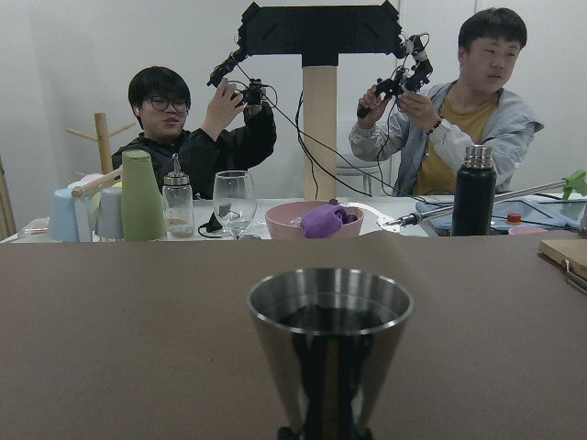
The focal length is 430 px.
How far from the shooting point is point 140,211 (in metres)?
0.719

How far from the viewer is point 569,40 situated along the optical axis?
241.6cm

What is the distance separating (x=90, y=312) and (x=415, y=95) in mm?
1143

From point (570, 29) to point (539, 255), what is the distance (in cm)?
245.5

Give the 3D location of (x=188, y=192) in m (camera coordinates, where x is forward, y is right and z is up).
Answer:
(0.883, -0.218, 0.061)

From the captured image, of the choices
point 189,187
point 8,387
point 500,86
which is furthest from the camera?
point 500,86

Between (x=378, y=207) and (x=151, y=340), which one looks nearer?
(x=151, y=340)

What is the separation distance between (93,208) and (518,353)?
695 mm

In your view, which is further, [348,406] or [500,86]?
[500,86]

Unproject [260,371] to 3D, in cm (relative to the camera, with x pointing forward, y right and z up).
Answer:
(36.3, -2.8, -12.7)

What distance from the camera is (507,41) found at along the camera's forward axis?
131.2 cm

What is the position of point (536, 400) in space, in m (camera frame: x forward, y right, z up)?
(0.324, 0.185, -0.136)

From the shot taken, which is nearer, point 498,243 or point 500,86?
point 498,243

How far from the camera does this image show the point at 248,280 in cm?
53.7

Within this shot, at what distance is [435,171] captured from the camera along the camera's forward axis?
1.582 metres

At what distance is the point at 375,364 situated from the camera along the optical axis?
0.182 m

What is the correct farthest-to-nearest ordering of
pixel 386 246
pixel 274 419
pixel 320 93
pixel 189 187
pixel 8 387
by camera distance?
1. pixel 320 93
2. pixel 189 187
3. pixel 386 246
4. pixel 8 387
5. pixel 274 419

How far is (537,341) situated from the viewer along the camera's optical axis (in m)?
0.398

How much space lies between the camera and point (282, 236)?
0.776m

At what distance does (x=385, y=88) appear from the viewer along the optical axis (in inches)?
51.85

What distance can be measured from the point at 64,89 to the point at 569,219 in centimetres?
249.2

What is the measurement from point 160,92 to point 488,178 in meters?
0.997

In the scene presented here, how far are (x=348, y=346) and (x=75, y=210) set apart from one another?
2.292ft
